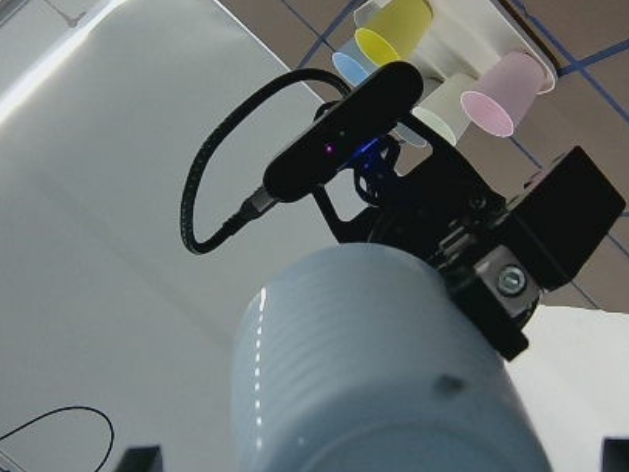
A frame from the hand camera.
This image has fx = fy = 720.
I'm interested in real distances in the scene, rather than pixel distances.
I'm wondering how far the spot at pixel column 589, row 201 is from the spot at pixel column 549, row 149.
It's about 803 mm.
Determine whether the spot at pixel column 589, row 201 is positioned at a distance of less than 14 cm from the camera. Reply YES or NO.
NO
